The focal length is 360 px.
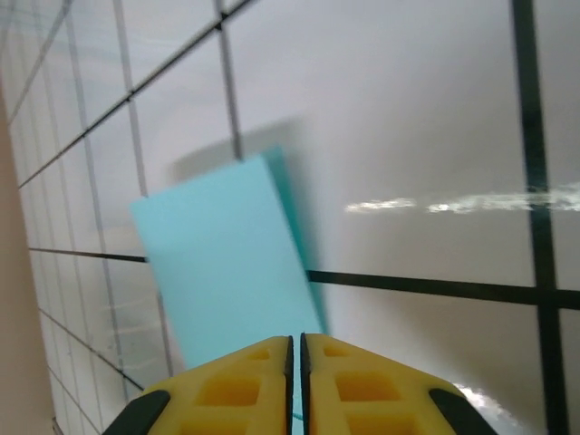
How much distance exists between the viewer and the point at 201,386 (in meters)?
0.066

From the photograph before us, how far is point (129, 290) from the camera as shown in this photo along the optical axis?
258mm

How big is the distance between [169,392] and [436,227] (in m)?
0.070

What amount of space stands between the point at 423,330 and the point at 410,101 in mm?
60

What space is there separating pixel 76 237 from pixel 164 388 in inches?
13.42

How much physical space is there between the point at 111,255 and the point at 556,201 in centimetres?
28.2

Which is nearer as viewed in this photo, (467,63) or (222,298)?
(467,63)

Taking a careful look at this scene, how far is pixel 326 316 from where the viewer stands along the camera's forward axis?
12.0 centimetres

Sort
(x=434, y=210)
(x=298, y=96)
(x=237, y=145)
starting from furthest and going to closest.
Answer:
(x=237, y=145) > (x=298, y=96) > (x=434, y=210)

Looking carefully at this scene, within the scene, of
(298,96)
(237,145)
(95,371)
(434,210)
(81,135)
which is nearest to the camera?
(434,210)

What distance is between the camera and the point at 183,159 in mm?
176

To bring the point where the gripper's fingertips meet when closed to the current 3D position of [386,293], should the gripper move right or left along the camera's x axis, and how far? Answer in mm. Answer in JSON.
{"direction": "right", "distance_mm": 26}

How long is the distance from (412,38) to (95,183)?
269 millimetres

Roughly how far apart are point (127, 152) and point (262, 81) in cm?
13.6

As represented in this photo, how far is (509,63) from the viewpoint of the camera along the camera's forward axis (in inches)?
2.89

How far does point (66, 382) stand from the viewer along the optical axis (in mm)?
496

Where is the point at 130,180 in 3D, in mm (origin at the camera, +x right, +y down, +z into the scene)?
(-103, -26, 230)

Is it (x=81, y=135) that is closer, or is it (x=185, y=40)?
(x=185, y=40)

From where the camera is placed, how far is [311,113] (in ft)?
0.373

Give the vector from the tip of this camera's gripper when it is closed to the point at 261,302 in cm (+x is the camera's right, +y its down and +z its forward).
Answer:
(-1.3, -0.2, 5.0)

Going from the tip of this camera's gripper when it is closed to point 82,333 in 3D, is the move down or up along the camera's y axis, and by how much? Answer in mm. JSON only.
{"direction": "down", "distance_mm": 86}

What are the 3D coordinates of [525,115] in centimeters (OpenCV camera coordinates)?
(4.8, -2.2, 7.3)

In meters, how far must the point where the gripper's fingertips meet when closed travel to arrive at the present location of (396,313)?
0.030

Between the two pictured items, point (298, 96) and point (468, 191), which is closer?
point (468, 191)

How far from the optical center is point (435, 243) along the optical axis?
0.090 m

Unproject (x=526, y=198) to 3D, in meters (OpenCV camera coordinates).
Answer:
(0.050, -0.005, 0.075)

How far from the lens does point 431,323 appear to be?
0.094 meters
